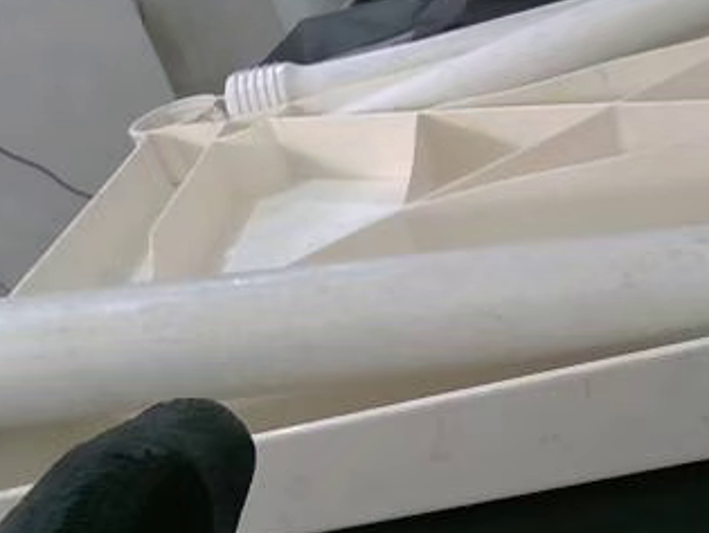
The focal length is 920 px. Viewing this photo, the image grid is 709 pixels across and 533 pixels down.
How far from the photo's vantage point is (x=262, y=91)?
0.430 metres

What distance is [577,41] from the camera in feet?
1.169

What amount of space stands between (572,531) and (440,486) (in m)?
0.031

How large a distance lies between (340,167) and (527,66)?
8.8 centimetres

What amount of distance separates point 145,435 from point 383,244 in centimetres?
18.4

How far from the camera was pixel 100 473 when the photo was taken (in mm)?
78

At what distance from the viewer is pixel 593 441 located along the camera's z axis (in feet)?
0.621

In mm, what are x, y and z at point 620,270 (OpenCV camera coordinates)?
(59, 1, 197)

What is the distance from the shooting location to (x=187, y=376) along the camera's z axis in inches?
8.75

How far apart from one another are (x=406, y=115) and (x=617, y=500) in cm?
20.0

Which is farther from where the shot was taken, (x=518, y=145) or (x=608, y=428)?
(x=518, y=145)

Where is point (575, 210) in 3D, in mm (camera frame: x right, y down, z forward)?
(65, -16, 261)

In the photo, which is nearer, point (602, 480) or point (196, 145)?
point (602, 480)

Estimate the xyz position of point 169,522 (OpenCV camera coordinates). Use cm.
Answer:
(-1.5, 2.2, 7.8)

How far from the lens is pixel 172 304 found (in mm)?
224

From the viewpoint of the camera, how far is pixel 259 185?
0.407 meters

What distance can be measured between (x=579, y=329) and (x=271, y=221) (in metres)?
0.206

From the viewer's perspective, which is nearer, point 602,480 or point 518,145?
point 602,480

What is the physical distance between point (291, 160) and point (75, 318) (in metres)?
0.187

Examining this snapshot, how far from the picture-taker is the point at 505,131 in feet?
1.084

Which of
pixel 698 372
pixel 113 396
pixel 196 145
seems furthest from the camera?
pixel 196 145

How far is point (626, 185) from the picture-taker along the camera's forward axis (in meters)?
0.258

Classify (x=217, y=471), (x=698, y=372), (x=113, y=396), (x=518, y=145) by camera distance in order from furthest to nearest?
(x=518, y=145) > (x=113, y=396) > (x=698, y=372) > (x=217, y=471)
